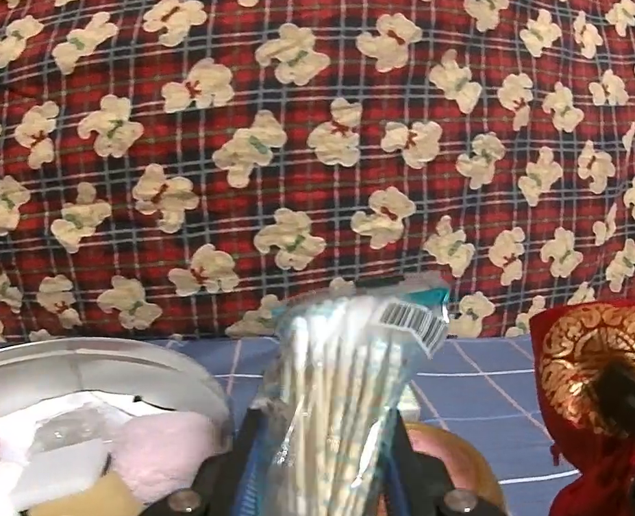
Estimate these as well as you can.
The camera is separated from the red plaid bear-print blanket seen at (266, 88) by 423 mm.
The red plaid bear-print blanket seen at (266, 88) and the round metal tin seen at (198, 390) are 315 mm apart.
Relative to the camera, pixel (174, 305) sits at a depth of 464 mm.
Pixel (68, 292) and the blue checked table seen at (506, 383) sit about 512 mm from each other.
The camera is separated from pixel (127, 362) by 308 mm.
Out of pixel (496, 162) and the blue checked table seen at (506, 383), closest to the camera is the blue checked table seen at (506, 383).
